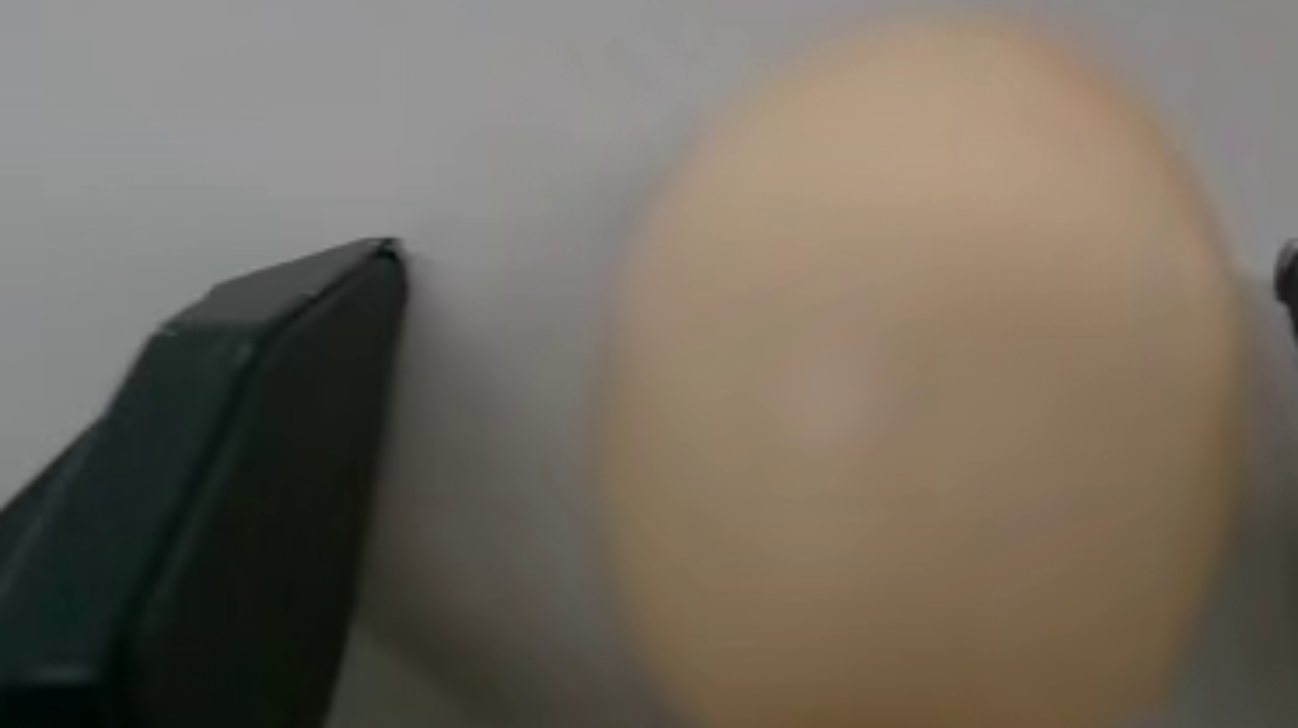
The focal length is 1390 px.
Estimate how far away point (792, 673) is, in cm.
7.5
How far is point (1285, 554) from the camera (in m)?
0.093
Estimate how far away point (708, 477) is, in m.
0.079
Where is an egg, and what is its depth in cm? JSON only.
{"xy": [925, 397], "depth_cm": 7.6}
